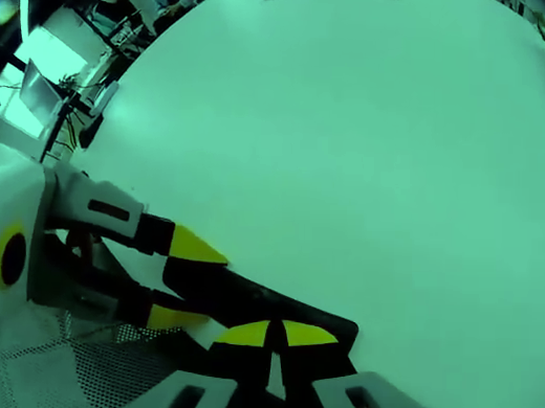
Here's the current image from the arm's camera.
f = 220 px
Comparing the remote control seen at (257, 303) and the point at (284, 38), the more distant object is the point at (284, 38).
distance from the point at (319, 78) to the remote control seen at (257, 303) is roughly 21 centimeters
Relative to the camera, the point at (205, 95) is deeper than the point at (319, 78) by 5 centimeters.
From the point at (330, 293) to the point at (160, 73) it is 47 centimeters.
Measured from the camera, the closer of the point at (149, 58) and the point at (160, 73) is the point at (160, 73).
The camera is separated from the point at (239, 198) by 18 centimeters.
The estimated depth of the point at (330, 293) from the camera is 13 centimeters.
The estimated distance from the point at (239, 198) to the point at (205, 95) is 16 centimeters.
